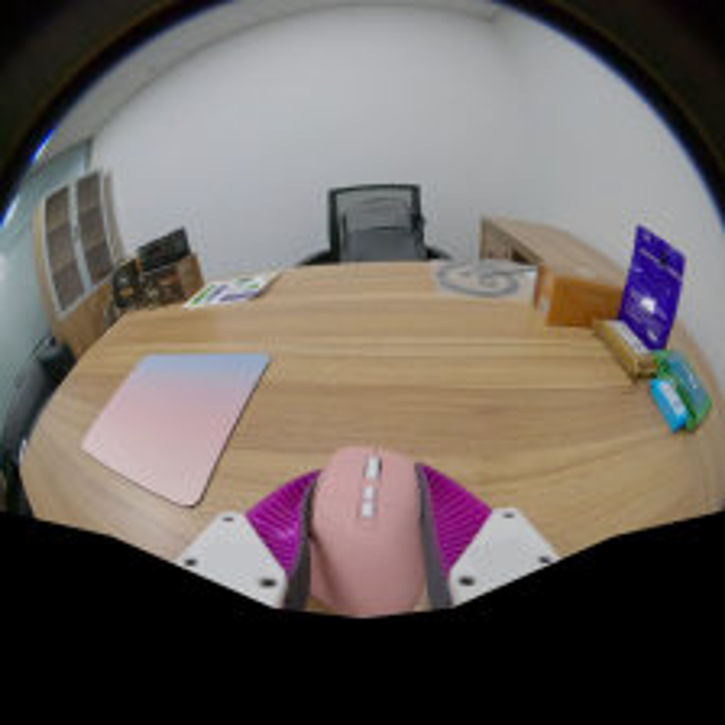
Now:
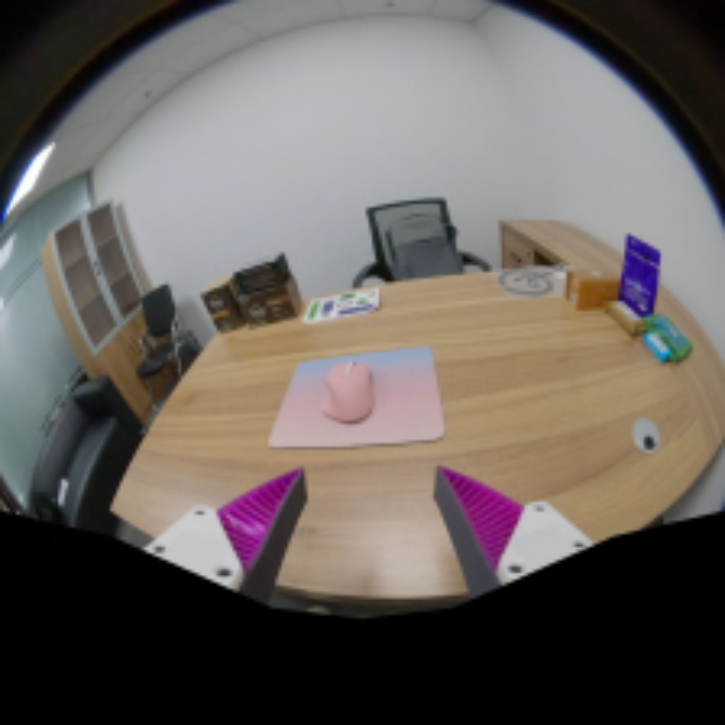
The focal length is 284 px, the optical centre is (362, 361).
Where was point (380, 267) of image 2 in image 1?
[331, 253]
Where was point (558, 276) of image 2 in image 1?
[529, 275]
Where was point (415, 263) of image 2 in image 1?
[368, 253]
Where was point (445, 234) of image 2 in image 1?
[409, 223]
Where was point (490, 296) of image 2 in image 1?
[411, 290]
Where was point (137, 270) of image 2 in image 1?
[113, 238]
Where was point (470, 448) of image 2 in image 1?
hidden
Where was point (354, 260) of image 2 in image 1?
[318, 247]
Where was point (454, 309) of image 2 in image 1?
[347, 303]
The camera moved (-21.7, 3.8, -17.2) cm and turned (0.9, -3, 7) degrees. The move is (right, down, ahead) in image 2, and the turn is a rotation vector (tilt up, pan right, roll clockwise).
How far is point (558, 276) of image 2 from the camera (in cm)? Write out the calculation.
Match in image 1: (529, 275)
Lens distortion: too large to triangulate
Estimated depth: about 63.5 cm
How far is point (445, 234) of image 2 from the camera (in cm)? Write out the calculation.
Match in image 1: (409, 223)
Lens distortion: too large to triangulate
Estimated depth: about 121.1 cm
